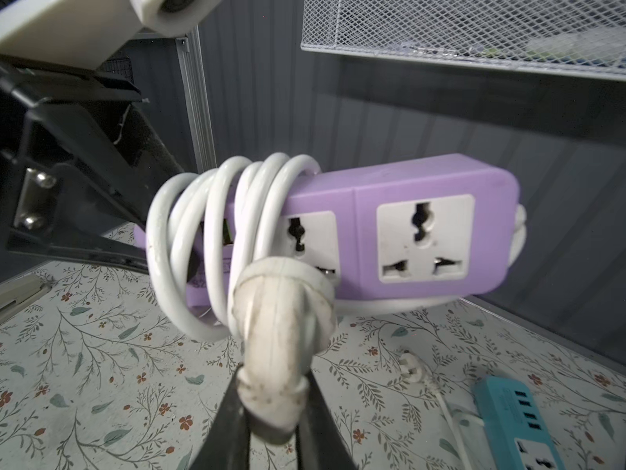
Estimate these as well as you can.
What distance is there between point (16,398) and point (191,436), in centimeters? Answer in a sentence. A straight line from point (16,398) to point (191,436) would be 24.9 centimeters long.
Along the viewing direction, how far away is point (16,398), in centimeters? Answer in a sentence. Point (16,398) is at a depth of 30.4 centimeters.
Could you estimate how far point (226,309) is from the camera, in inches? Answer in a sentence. Seen from the camera, point (226,309) lies at a depth of 3.9 inches.
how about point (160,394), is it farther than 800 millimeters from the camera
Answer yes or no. no
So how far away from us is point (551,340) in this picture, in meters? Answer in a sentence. The estimated depth of point (551,340) from the camera is 0.478 meters.
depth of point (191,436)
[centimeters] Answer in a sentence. The distance from the camera to point (191,436) is 30.9 centimeters.
